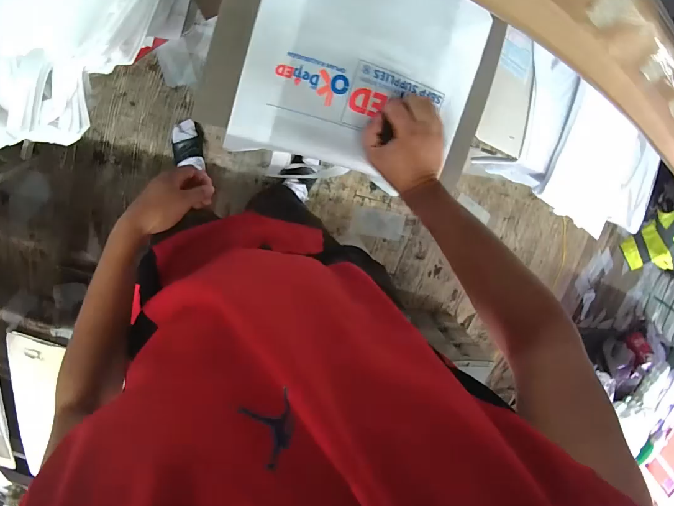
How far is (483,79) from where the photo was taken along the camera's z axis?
0.468 meters

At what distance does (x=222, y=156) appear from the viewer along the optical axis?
1.255m

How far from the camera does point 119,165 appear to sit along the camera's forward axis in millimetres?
1133

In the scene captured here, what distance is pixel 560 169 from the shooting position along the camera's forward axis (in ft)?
2.726

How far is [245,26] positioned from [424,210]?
29.7 cm

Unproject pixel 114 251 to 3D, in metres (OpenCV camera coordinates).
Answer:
(-0.249, 0.000, 0.382)

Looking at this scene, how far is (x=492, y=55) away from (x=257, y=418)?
0.515 m

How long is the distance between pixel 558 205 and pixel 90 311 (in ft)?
3.084

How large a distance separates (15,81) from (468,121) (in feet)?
1.962

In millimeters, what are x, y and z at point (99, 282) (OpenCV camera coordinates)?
(-263, 36, 371)

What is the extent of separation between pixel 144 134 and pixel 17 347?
848 millimetres

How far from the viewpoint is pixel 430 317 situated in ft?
5.682

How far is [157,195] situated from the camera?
415mm

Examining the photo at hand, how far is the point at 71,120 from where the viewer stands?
1.277 ft

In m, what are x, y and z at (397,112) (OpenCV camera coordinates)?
(0.075, -0.160, 0.425)

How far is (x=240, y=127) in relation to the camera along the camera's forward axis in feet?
1.408

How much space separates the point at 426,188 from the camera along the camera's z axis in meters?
0.445
